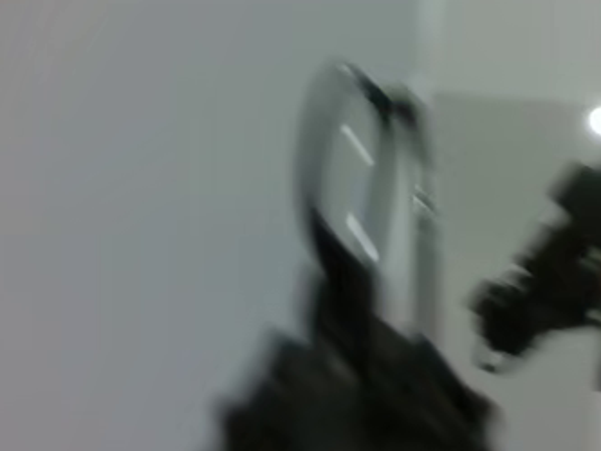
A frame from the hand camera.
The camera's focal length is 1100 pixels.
What's nearer the camera in this picture, the spot at pixel (0, 181) or the spot at pixel (486, 83)?
The spot at pixel (0, 181).
What's nearer the camera in this picture, the spot at pixel (535, 4) or the spot at pixel (277, 31)?
The spot at pixel (277, 31).
Find the distance between the spot at pixel (479, 96) and the spot at pixel (482, 253). Round it. Spell it out.
Thirty centimetres.
Calculate the distance from the spot at pixel (0, 181) to the spot at pixel (486, 83). Round it. Spell it out.
One hundred twenty-two centimetres.
How far is the spot at pixel (479, 96) from me, looking through this camera? Round it. Spell it out.
One hundred ninety-two centimetres.
How far off is the spot at pixel (482, 253) from whoever took this picture? Round it. Spell it out.
One hundred eighty centimetres.
Depth reading at the spot at pixel (497, 44)? Round it. Spell it out.
One hundred ninety-seven centimetres.
what's the real distance the spot at pixel (277, 31) to the spot at pixel (497, 44)
Round it. Spell it out.
One hundred thirteen centimetres.
